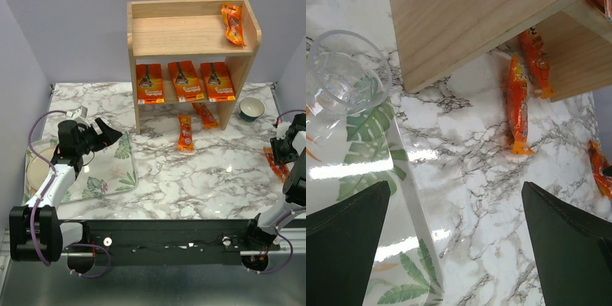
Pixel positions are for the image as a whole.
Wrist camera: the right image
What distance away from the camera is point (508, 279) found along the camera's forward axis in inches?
15.69

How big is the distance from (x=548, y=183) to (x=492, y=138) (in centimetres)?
18.7

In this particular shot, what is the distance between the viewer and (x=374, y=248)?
0.420ft

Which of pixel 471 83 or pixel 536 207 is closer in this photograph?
pixel 536 207

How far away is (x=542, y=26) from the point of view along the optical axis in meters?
0.538

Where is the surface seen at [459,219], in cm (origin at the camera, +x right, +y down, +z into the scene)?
(0.0, 9.3, 34.9)

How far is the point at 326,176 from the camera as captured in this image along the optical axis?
0.240 metres

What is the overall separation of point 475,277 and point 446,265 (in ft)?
0.197

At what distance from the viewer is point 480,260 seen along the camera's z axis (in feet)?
1.194

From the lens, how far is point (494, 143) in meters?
0.421

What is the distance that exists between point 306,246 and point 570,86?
57.4cm

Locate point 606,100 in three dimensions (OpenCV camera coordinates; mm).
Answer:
(471, -166, 780)

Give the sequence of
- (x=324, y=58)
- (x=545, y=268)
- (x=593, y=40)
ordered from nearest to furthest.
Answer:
1. (x=545, y=268)
2. (x=324, y=58)
3. (x=593, y=40)

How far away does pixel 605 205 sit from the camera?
72.3 centimetres

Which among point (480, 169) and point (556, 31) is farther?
point (556, 31)

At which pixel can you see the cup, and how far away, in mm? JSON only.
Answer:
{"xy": [346, 71], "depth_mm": 249}

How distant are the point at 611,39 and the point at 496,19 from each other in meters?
0.130

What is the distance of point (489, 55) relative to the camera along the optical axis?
0.444 metres

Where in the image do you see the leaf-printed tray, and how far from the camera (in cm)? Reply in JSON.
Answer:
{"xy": [356, 172], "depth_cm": 25.9}
